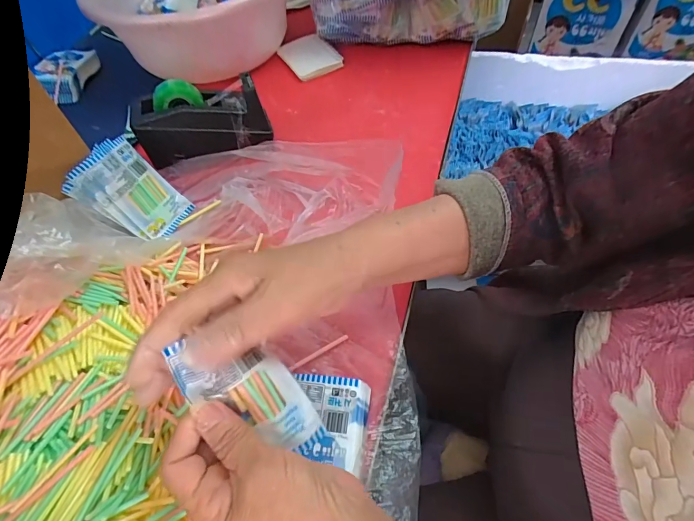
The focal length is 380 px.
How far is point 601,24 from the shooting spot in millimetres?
1940

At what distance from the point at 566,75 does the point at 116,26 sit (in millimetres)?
940

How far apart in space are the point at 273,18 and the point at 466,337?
21.98 inches

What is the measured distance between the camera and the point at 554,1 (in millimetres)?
1998

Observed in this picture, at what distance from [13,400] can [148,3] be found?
0.650m

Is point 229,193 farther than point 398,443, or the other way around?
point 229,193

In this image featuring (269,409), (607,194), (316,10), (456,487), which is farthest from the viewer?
(316,10)

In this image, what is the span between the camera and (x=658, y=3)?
1.861 metres

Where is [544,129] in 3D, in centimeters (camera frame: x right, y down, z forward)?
(48.8, -32.2, 94.1)

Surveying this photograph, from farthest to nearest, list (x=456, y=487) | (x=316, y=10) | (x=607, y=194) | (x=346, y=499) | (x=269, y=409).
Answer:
(x=316, y=10) > (x=456, y=487) > (x=607, y=194) > (x=269, y=409) > (x=346, y=499)

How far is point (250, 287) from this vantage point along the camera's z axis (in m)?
0.214

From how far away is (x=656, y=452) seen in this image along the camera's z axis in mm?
214

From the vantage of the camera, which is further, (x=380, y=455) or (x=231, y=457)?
(x=380, y=455)

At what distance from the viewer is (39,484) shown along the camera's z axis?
242mm

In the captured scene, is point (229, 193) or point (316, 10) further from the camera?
point (316, 10)

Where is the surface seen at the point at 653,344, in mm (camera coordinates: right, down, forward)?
(170, 46, 212)

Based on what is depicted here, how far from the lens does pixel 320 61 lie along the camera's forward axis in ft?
2.031

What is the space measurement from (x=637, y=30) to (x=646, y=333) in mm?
2523

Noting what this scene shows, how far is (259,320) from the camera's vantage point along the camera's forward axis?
20.7 cm

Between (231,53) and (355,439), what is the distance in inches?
23.31

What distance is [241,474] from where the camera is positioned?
200 mm

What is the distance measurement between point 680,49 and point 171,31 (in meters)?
2.623

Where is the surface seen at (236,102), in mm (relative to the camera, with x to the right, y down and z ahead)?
(-133, -191, 460)
